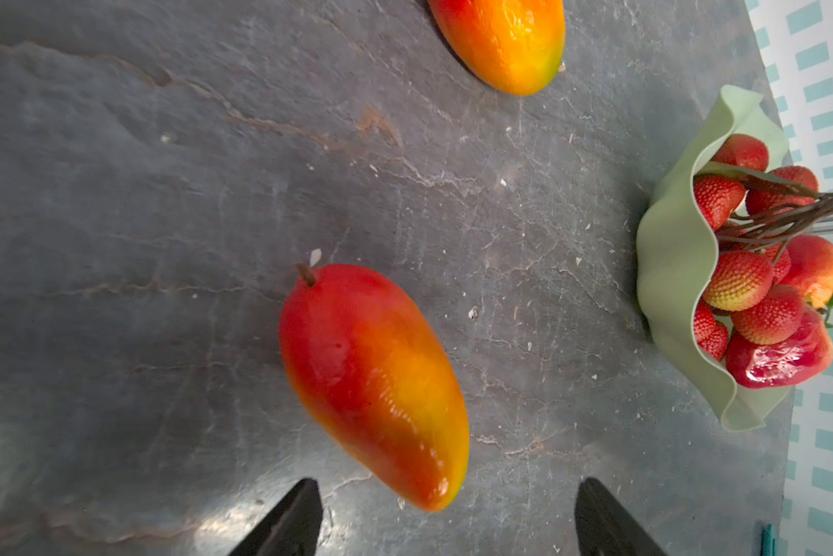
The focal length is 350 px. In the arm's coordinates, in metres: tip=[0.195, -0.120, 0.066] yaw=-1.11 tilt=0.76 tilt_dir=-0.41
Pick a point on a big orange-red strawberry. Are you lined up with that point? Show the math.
Big orange-red strawberry: at (738, 287)
Spot straight below the gripper: (422, 488)
Error right in the picture ≈ 0.223 m
Error up in the picture ≈ 0.059 m
Picture right, in the arm's axes = (cos(yaw), sin(yaw)) = (cos(-1.11), sin(-1.11)) = (0.445, -0.896)
Picture up, in the arm's axes = (-sin(yaw), cos(yaw)) = (0.896, 0.445)
Move = error right × picture right + error up × picture up = 0.223 × (0.445, -0.896) + 0.059 × (0.896, 0.445) = (0.152, -0.174) m
New position = tip + move = (0.195, -0.120) + (0.152, -0.174) = (0.347, -0.294) m
Distance to move = √(0.152² + (-0.174)²) = 0.231 m
Lined up (within 0.02 m)? 0.231 ≥ 0.02, so no
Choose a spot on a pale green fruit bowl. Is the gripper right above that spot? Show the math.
Pale green fruit bowl: at (676, 239)
Spot straight below the gripper: (422, 488)
Error right in the picture ≈ 0.183 m
Error up in the picture ≈ 0.085 m
Picture right, in the arm's axes = (cos(yaw), sin(yaw)) = (cos(-1.11), sin(-1.11)) = (0.445, -0.896)
Picture up, in the arm's axes = (-sin(yaw), cos(yaw)) = (0.896, 0.445)
Move = error right × picture right + error up × picture up = 0.183 × (0.445, -0.896) + 0.085 × (0.896, 0.445) = (0.158, -0.126) m
New position = tip + move = (0.195, -0.120) + (0.158, -0.126) = (0.353, -0.246) m
Distance to move = √(0.158² + (-0.126)²) = 0.202 m
Lined up (within 0.02 m)? 0.202 ≥ 0.02, so no
